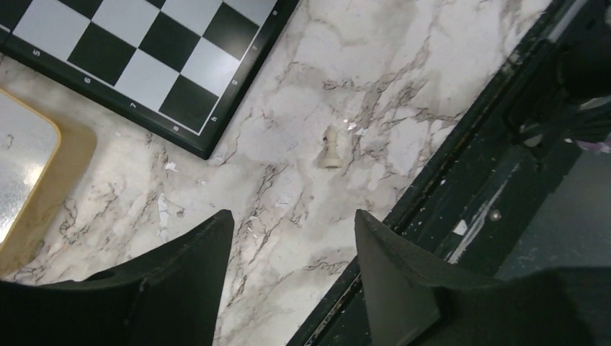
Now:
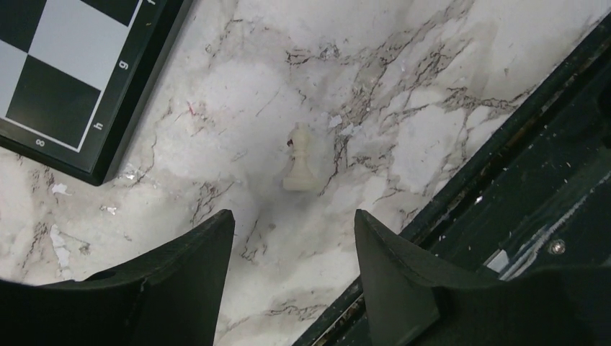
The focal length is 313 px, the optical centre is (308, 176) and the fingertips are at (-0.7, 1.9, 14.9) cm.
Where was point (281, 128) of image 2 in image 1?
[319, 129]
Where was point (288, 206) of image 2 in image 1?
[322, 183]
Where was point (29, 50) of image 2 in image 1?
[181, 71]
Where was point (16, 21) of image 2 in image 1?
[177, 55]
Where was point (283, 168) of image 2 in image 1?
[319, 155]
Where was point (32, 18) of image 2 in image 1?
[186, 54]
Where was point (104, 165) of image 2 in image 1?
[212, 146]
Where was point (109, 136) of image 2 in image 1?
[219, 126]
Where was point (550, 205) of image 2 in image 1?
[487, 187]
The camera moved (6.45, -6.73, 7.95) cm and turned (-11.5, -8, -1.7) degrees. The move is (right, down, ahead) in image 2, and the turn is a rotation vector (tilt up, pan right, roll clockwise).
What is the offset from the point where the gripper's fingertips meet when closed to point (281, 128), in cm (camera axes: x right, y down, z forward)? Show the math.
Same point in image 1: (319, 129)
Lens distortion: small
Without the rotation = (319, 129) rotated by (11.5, 8, 1.7) degrees = (368, 61)
Parallax in x = 368 - 281 = 87 px
Pixels from centre = 368 - 308 = 60 px
Depth = (focal length · move right - pixels from centre · move ahead) / parallax = (313 · 6.45 - 60 · 7.95) / 87 = (2018.85 - 477) / 87 = 1541.85 / 87 = 17.7 cm
Right of the camera = (x - centre x) · depth / focal length = (281 - 308) · 17.7 / 313 = -1.5 cm
Down from the camera = (y - centre y) · depth / focal length = (128 - 176) · 17.7 / 313 = -2.7 cm
From the fingertips = (right, down, depth) - fingertips = (-1.5, -2.7, 17.7) - (-0.7, 1.9, 14.9) = (-0.8, -4.6, 2.8) cm
Between the fingers? no
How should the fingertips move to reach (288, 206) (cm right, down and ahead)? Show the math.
Same point in image 1: (322, 183)
Lens distortion: small
Without the rotation = (322, 183) rotated by (11.5, 8, 1.7) degrees = (368, 120)
Parallax in y = 120 - 206 = -86 px
Pixels from centre = 120 - 176 = -56 px
Depth = (focal length · move down - pixels from centre · move ahead) / parallax = (313 · (-6.73) - (-56) · 7.95) / (-86) = (-2106.49 - (-445.2)) / (-86) = -1661.29 / (-86) = 19.3 cm
Right of the camera = (x - centre x) · depth / focal length = (288 - 308) · 19.3 / 313 = -1.2 cm
Down from the camera = (y - centre y) · depth / focal length = (206 - 176) · 19.3 / 313 = 1.8 cm
From the fingertips = (right, down, depth) - fingertips = (-1.2, 1.8, 19.3) - (-0.7, 1.9, 14.9) = (-0.5, -0.1, 4.4) cm
Between the fingers? no
